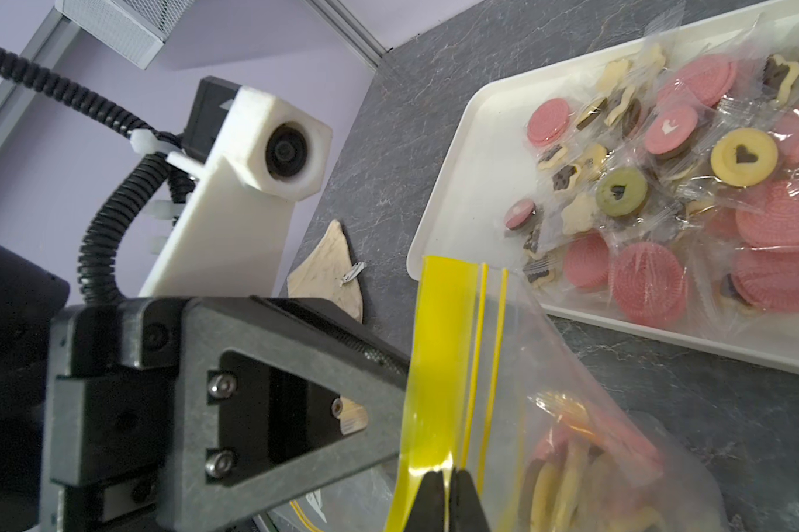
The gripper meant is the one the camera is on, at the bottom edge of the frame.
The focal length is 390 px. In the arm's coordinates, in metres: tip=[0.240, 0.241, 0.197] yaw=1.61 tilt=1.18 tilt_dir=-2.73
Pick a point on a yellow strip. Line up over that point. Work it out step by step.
Yellow strip: at (440, 427)
Spot straight below the gripper: (443, 496)
Gap right in the picture: about 0.003 m
Gap up in the picture: about 0.014 m
Picture right, in the arm's axes = (cos(yaw), sin(yaw)) = (cos(1.61), sin(1.61)) = (-0.039, 0.999)
Picture up, in the arm's axes = (-sin(yaw), cos(yaw)) = (-0.999, -0.039)
Move = gap right * picture right + gap up * picture up = 0.003 * (-0.039, 0.999) + 0.014 * (-0.999, -0.039) = (-0.014, 0.002) m
New position = tip + move = (0.240, 0.241) + (-0.014, 0.002) = (0.226, 0.243) m
Distance to move = sqrt((-0.014)^2 + 0.002^2) = 0.014 m
Lined up already (within 0.02 m)? 0.014 < 0.02, so yes
